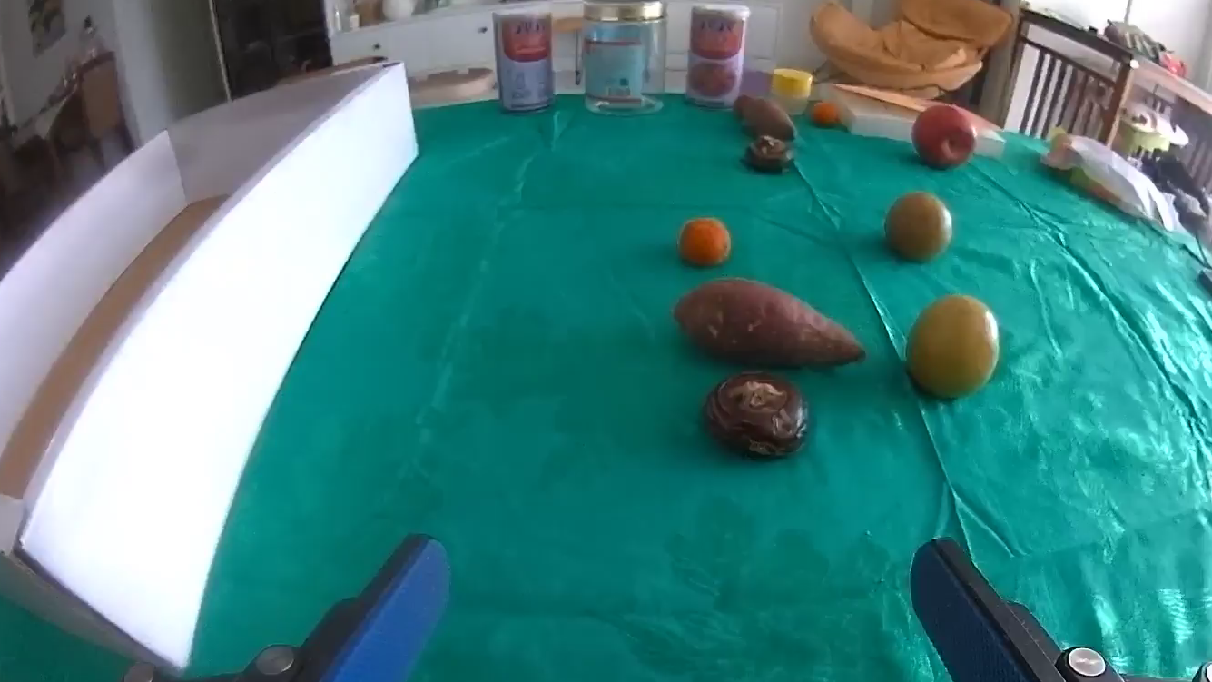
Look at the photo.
Q: Which side should I shove the red apple from, left or right, so it slides out of the frame across the closer side edge?
A: left
Q: From the camera's view, does putting your hand on the right side of the red apple and pushing move the red apple toward the dark wrinkled fruit at (757, 414)?
A: yes
Q: Dragging both straight at the camera, does the brown sweet potato reach it before the red apple?
A: yes
Q: Trimming the picture strip by strip from its top, does the brown sweet potato survive longer than the red apple?
A: yes
